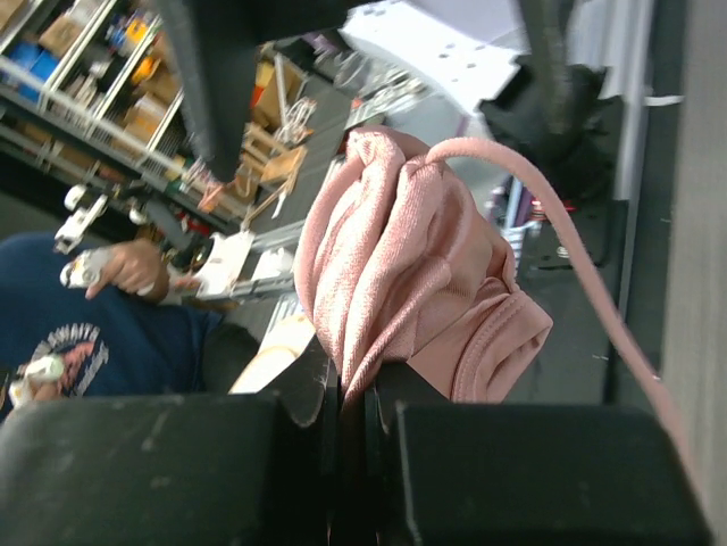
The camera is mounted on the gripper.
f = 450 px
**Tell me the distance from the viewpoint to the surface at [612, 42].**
~20.1 in

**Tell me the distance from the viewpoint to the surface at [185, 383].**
~39.6 in

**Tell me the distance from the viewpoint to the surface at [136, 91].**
~129.0 in

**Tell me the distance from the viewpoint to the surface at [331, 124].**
~128.2 in

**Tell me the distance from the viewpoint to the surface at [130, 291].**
~37.7 in

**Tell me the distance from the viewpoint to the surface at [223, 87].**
~5.2 in

